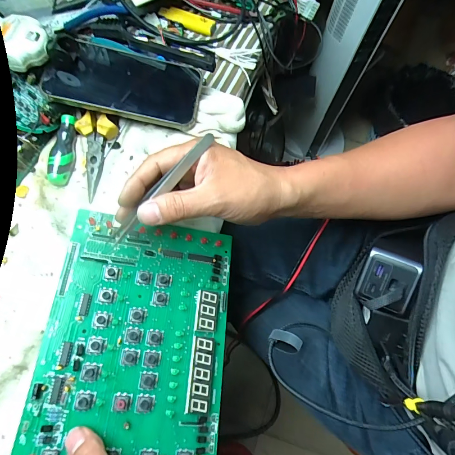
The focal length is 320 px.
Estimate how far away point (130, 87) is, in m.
0.34
